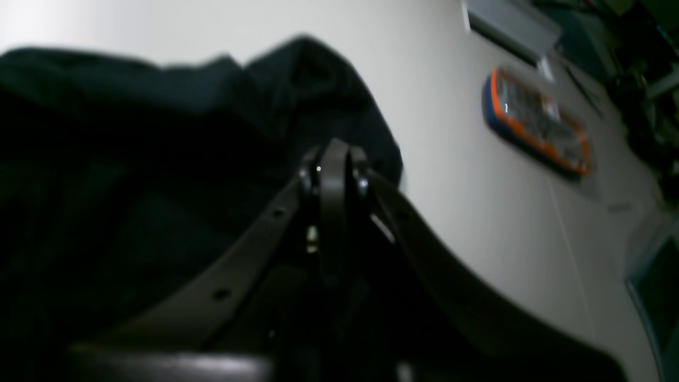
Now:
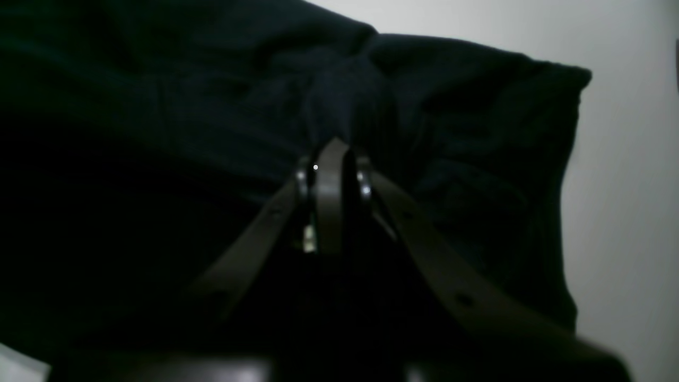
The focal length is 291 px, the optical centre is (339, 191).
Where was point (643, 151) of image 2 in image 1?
[458, 185]
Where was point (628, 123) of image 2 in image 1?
[442, 167]
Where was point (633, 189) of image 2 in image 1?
[457, 214]
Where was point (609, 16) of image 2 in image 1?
[411, 98]
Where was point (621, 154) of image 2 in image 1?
[441, 189]
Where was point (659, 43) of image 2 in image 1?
[452, 111]
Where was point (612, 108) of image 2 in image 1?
[426, 158]
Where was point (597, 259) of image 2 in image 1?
hidden
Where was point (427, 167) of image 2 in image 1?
hidden
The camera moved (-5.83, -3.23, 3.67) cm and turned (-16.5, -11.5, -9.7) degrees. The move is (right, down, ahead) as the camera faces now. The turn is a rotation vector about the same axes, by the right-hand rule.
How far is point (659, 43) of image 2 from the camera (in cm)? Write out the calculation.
Match in image 1: (452, 111)
Lens distortion: too large to triangulate
Depth by eye ~ 26.7 cm
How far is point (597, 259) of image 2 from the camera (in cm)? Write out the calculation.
Match in image 1: hidden, so can't triangulate
Depth by eye ~ 21.7 cm
